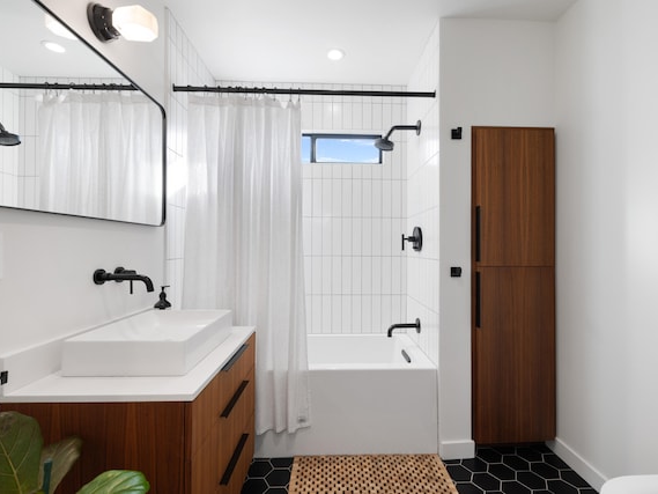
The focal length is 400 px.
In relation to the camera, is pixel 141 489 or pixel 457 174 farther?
pixel 457 174

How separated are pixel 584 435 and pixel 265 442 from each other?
1.70m

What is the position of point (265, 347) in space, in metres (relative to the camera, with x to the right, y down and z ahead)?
(-0.35, 0.56, 2.22)

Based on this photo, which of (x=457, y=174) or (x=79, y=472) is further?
(x=457, y=174)

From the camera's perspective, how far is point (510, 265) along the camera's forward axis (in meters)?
2.20

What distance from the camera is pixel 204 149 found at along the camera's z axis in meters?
2.22

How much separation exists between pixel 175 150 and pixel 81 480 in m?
1.72

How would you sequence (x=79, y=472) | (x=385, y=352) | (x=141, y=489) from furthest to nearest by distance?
(x=385, y=352) > (x=79, y=472) > (x=141, y=489)

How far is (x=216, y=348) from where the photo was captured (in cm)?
166

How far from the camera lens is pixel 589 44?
197 centimetres

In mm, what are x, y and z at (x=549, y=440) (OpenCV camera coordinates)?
(1280, 1118, 2243)

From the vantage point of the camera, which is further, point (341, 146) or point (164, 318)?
point (341, 146)

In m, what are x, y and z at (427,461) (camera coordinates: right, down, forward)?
(0.55, 1.18, 2.17)

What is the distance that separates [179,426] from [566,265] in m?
2.05

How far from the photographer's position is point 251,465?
86.6 inches

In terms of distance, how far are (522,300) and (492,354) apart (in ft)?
1.16

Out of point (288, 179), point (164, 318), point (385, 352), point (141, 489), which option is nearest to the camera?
point (141, 489)

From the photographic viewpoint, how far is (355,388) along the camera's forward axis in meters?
2.24

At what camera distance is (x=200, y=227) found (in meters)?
2.18

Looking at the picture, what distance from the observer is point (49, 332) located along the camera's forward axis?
135 centimetres

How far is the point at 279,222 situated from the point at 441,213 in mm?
916

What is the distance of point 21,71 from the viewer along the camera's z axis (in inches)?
47.9

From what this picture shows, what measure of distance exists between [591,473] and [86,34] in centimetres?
295
